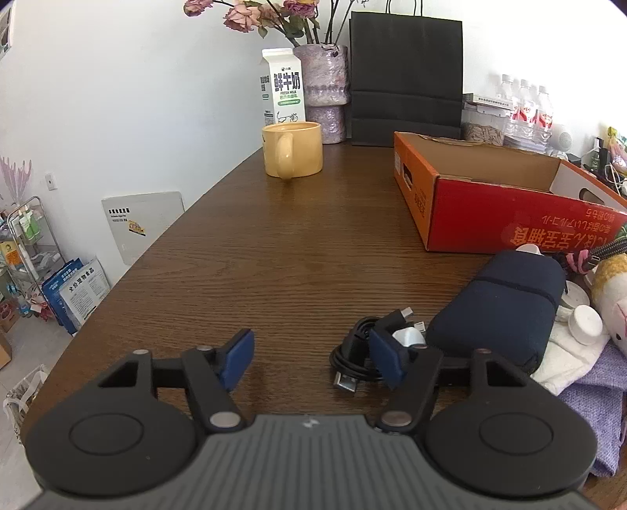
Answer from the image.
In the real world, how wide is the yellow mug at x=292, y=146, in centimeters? 9.0cm, roughly.
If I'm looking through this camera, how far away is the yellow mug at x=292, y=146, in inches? I'd say 14.8in.
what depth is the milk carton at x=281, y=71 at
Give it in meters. Around 0.496m.
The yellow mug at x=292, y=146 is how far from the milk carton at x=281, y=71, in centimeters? roughly 25.7cm
